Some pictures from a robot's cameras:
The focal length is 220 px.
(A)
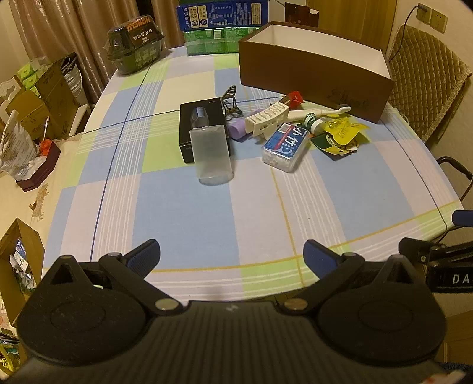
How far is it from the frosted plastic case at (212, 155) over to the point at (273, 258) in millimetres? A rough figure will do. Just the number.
167
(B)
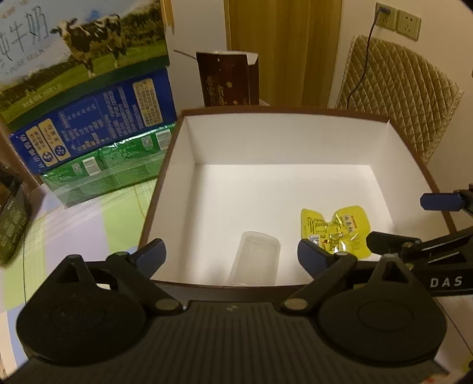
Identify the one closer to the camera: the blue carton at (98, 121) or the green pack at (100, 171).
blue carton
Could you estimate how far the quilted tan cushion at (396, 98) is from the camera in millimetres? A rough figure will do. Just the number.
520
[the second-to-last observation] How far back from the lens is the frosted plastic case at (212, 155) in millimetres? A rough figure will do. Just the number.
317
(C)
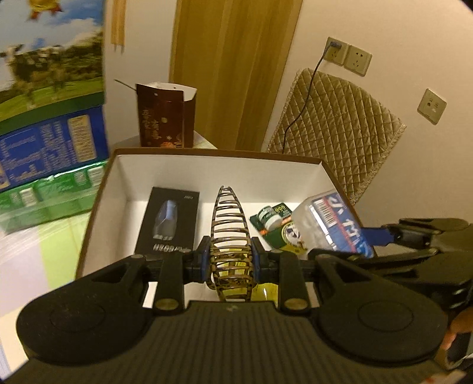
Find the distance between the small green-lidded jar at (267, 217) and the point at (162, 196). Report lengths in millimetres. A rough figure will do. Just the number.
171
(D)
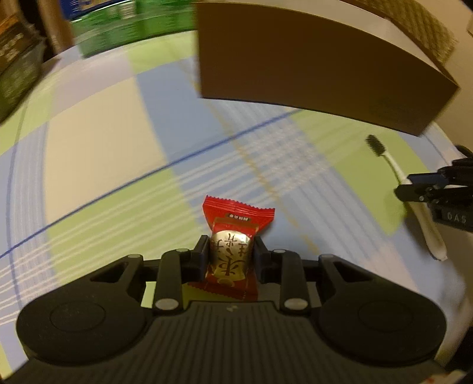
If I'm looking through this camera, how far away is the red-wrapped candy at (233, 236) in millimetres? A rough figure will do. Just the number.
131
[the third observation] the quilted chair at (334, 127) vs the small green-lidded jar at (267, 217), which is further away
quilted chair
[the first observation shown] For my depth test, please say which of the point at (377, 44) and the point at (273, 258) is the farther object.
point at (377, 44)
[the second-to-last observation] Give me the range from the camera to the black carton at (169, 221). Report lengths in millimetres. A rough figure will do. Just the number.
298
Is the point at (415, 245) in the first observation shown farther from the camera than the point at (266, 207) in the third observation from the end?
No.
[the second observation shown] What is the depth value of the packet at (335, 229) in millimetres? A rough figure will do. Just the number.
274
